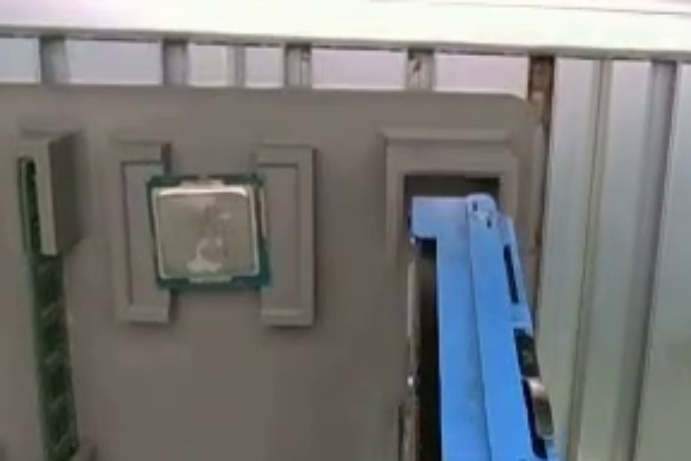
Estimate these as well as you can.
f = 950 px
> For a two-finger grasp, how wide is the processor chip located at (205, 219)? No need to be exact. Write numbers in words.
thirty-five millimetres
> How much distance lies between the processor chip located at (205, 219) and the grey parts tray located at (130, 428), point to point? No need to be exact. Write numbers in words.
eighty-seven millimetres
